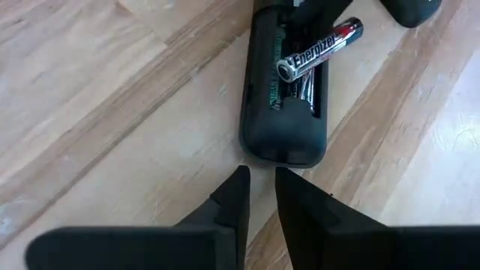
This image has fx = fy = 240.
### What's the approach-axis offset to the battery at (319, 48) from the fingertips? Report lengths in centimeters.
1.6 cm

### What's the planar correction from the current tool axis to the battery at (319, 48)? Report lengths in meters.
0.024 m right / 0.056 m up

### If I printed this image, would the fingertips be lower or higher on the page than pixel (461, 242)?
higher

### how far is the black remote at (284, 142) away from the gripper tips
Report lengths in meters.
0.019 m

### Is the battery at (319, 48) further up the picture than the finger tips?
yes

